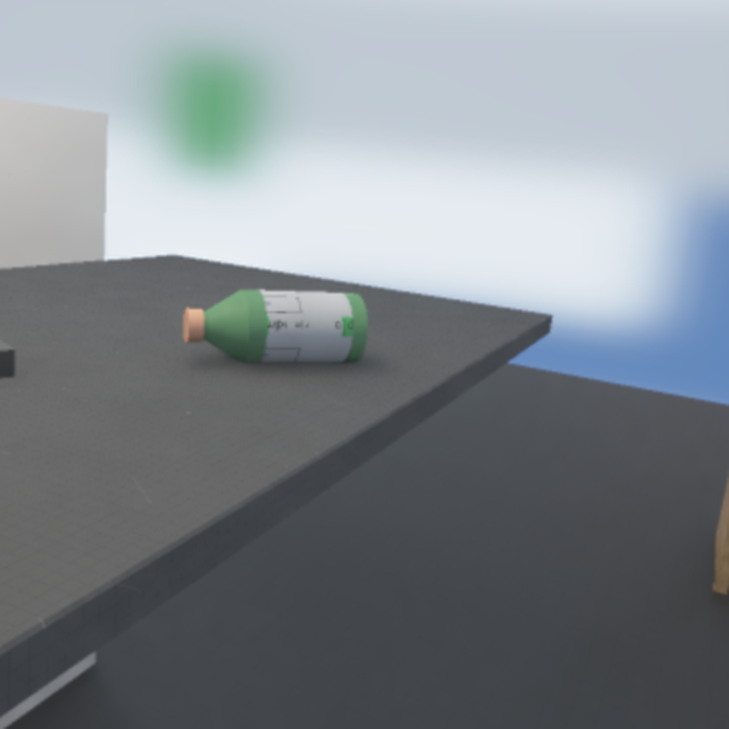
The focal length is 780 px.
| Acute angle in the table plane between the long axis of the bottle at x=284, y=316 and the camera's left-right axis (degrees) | 22 degrees |
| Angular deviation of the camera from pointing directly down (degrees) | 76 degrees |
